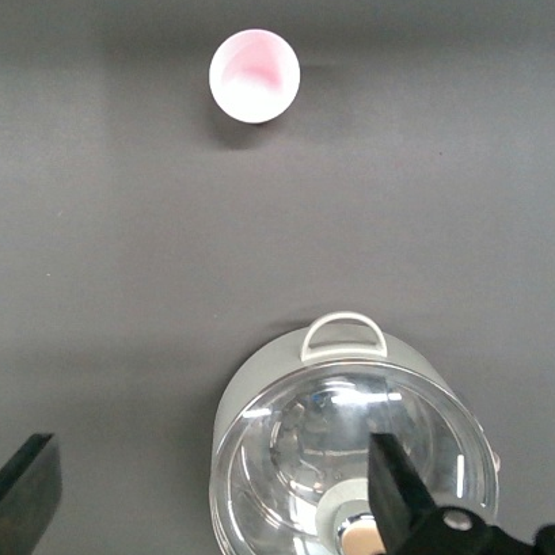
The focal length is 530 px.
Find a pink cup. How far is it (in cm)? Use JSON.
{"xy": [254, 75], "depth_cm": 49.5}
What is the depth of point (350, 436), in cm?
54.4
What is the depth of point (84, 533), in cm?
59.0
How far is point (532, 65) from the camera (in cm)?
52.1
